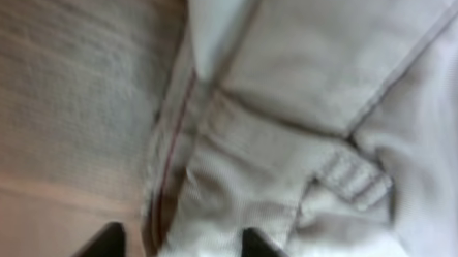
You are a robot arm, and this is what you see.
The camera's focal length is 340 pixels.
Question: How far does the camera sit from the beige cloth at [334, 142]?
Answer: Approximately 123mm

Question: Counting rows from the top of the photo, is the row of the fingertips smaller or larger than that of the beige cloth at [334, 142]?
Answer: Larger

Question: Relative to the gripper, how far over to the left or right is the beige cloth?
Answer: Right 55mm

